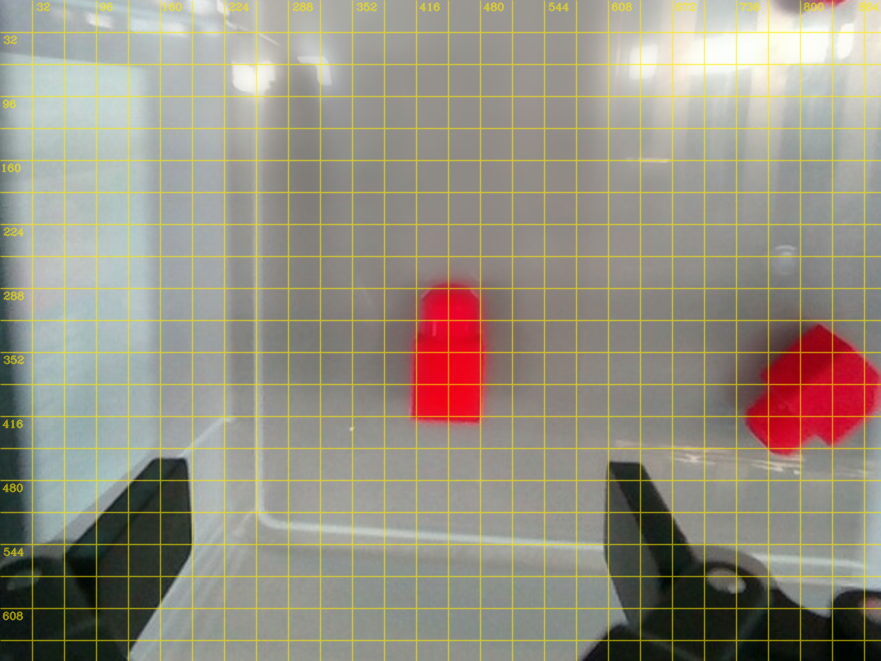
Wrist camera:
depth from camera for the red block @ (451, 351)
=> about 0.293 m
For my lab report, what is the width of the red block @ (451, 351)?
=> about 0.030 m
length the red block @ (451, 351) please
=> about 0.062 m
